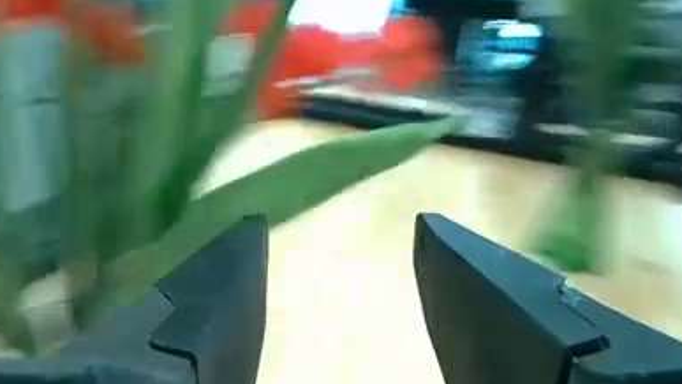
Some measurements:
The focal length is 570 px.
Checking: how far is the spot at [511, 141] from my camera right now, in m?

The spot at [511, 141] sits about 0.746 m away.

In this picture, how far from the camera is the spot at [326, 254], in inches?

About 19.9 in.

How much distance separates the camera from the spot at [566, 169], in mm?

Approximately 718 mm.

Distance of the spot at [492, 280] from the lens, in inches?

3.1 in.

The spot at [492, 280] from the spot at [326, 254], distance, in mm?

That's roughly 430 mm.

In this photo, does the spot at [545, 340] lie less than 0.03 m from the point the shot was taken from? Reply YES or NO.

NO

